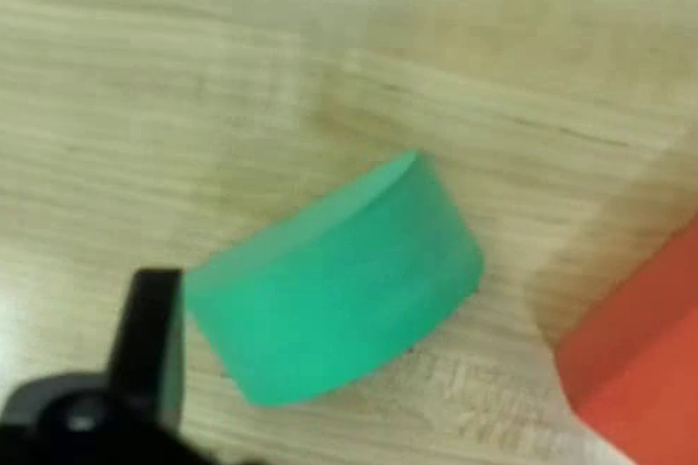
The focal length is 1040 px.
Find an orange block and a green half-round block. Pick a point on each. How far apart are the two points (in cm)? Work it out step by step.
Orange block: pixel (650, 352), depth ≈ 25.1 cm
Green half-round block: pixel (317, 298), depth ≈ 25.4 cm
Offset across the image ≈ 8.2 cm
Depth offset = 25.4 - 25.1 = 0.3 cm
Distance = sqrt(offset across the image^2 + depth offset^2) = sqrt(8.2^2 + 0.3^2) = 8.2 cm
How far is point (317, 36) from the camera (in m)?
0.278
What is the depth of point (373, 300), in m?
0.254
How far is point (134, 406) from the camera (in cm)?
11.9
